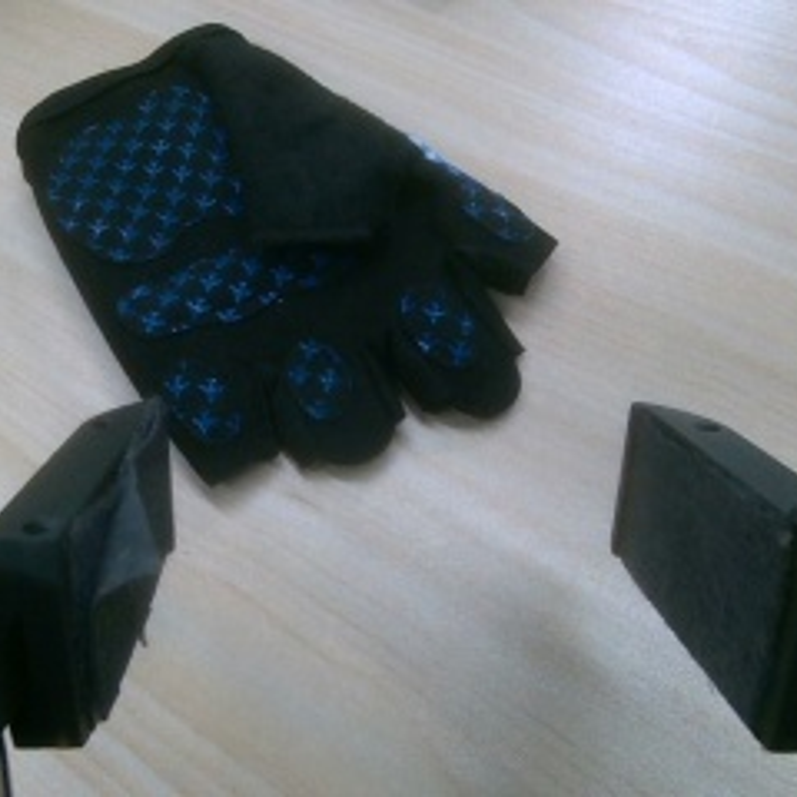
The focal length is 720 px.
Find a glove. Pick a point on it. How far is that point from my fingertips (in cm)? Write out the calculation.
Where the fingertips would meet: at (384, 440), depth ≈ 11.2 cm
Glove: at (287, 250), depth ≈ 15.0 cm
Forward = object depth - fingertip depth = 15.0 - 11.2 = 3.8 cm
Right of the fingertips ≈ -1.7 cm
Down from the fingertips ≈ -3.7 cm
Total distance = sqrt(forward^2 + right^2 + down^2) = sqrt(3.8^2 + (-1.7)^2 + (-3.7)^2) = 5.6 cm
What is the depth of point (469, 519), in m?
0.133
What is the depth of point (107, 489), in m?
0.074
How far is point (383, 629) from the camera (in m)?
0.126
